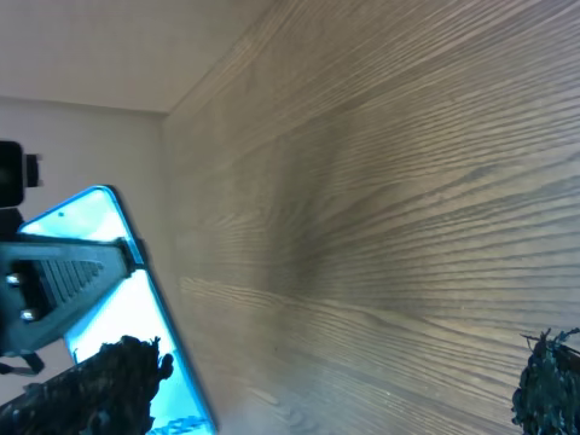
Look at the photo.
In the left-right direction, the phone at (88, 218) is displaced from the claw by 14.5 cm to the left.
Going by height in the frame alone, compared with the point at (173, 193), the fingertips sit lower.
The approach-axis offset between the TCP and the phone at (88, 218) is 12.7 cm.
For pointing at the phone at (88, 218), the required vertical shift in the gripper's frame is down.
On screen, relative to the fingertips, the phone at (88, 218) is higher.
